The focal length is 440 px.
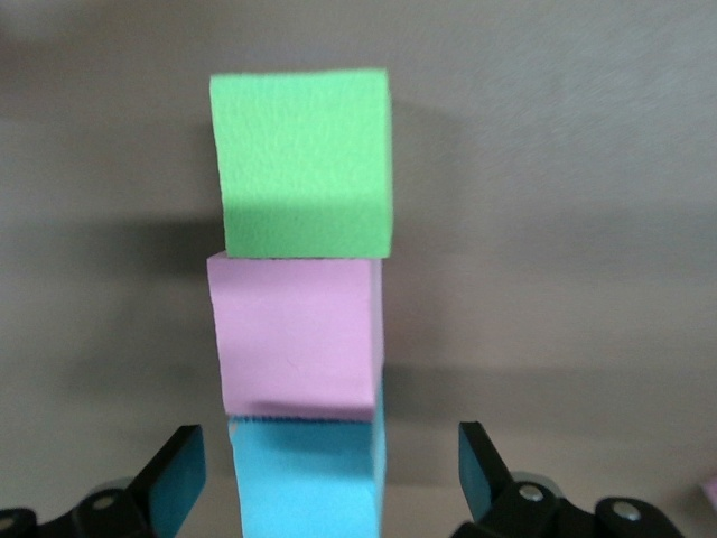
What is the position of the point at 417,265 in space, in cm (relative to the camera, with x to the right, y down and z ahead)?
(2.6, -0.3, 20.4)

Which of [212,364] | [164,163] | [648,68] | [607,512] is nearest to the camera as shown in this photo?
[607,512]

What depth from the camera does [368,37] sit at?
0.182 metres

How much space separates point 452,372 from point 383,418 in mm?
43

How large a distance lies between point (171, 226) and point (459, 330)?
0.148m

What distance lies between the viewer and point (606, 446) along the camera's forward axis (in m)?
0.214

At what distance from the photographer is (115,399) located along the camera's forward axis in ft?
0.790

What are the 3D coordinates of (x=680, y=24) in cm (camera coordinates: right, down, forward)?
(12.5, -9.7, 16.9)

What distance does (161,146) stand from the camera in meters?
0.202

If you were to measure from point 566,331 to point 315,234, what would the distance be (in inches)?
5.40

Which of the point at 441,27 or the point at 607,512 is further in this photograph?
the point at 441,27

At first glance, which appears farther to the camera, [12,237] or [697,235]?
[12,237]

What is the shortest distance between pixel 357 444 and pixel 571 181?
0.141 metres

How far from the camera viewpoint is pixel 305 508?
0.154 m

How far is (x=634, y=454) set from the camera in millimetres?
214

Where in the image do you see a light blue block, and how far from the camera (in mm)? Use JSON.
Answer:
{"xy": [308, 482], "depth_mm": 152}

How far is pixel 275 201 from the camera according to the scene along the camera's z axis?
132 millimetres

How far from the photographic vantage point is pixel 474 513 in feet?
0.417
